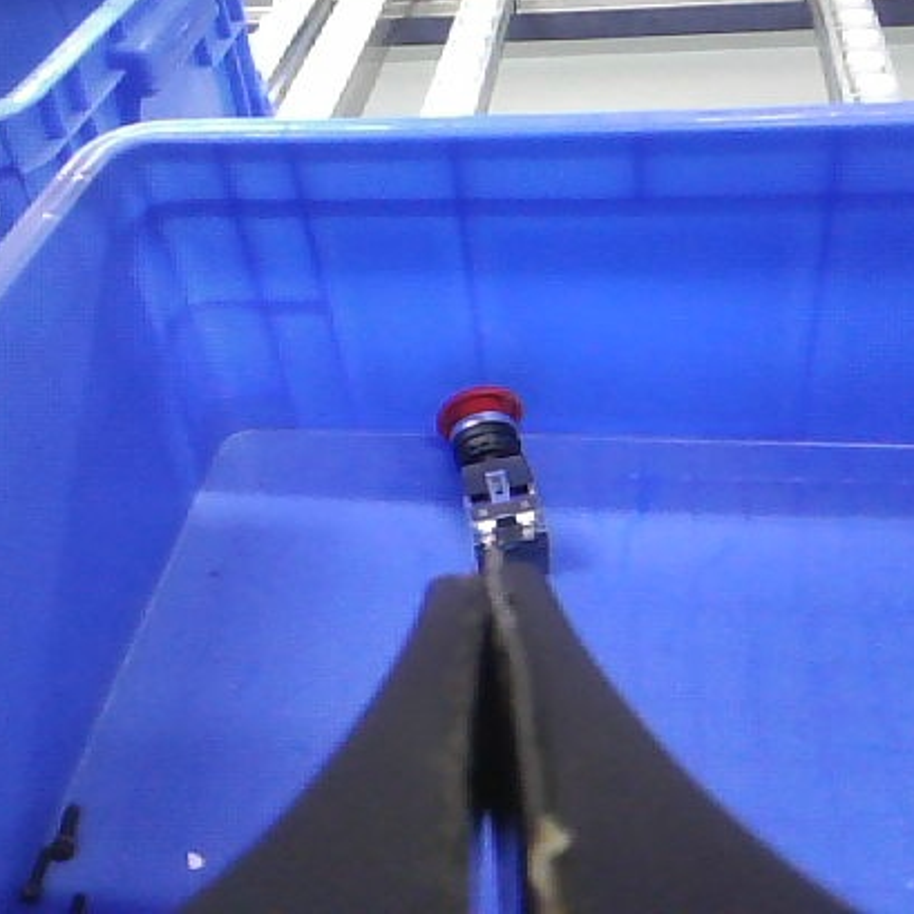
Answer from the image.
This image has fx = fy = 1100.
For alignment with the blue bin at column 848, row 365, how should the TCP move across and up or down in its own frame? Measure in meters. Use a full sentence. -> To center the blue bin at column 848, row 365 on the tool axis, the gripper moves 0.152 m to the right and 0.095 m down.
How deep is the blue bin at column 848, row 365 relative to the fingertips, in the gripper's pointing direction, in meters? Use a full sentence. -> The gripper's remaining advance to be level with the blue bin at column 848, row 365 is 0.330 m.
